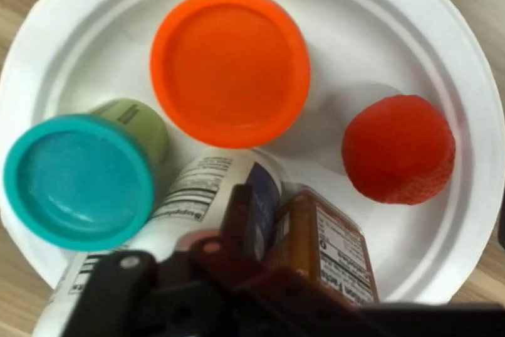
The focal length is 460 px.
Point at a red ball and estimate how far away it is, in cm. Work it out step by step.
Pixel: (398, 150)
Endpoints: (341, 150), (455, 150)
Size in pixels = 455 - 341 = 114 px
True size ~ 4.4 cm
Depth = focal length * true size / size in pixels = 460 * 4.4 / 114 = 17.8 cm
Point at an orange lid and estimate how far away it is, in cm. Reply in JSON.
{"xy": [230, 67], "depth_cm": 14.2}
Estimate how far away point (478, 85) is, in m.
0.180
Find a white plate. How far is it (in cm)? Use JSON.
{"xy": [481, 117], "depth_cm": 18.6}
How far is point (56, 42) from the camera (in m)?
0.177
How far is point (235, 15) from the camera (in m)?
0.136
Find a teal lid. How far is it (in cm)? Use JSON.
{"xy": [79, 181], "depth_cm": 16.1}
